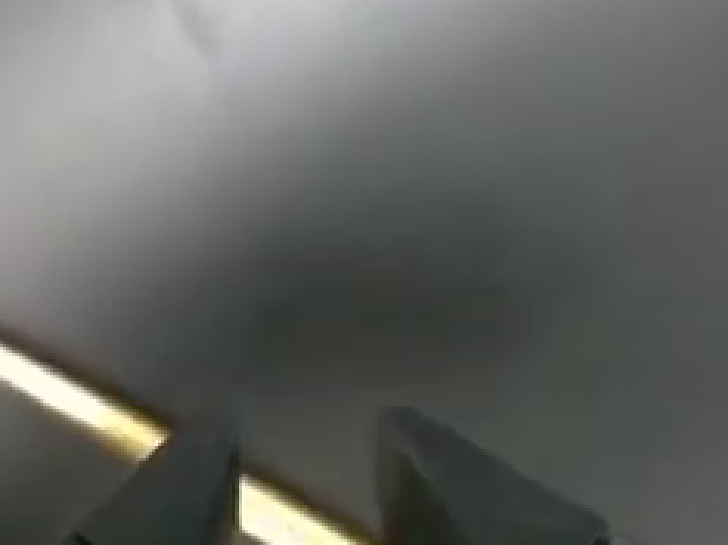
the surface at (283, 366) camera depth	18.1 cm
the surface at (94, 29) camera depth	17.3 cm
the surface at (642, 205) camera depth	18.4 cm
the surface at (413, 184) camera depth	18.0 cm
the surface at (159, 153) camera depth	17.6 cm
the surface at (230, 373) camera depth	18.0 cm
